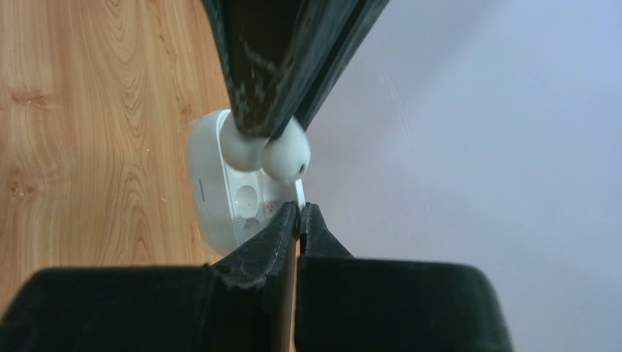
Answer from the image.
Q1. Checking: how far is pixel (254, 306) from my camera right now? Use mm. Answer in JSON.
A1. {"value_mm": 54}

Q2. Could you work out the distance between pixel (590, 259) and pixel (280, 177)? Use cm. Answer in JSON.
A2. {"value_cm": 48.9}

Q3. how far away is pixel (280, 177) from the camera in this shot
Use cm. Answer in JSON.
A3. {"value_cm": 8.4}

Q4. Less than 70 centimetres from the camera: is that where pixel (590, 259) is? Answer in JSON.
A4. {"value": true}

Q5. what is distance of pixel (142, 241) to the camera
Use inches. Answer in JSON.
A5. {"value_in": 13.8}

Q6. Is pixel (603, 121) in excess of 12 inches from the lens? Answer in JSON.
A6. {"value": true}

